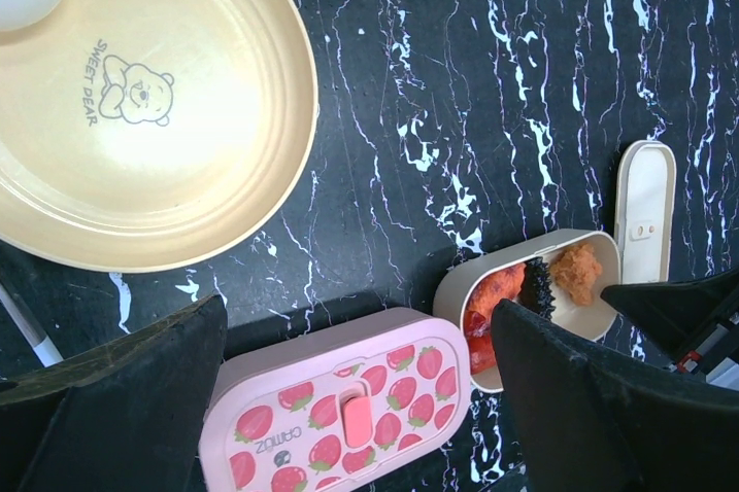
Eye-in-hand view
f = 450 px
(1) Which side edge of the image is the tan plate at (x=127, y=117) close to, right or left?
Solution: left
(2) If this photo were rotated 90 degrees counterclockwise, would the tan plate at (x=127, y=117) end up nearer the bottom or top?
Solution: bottom
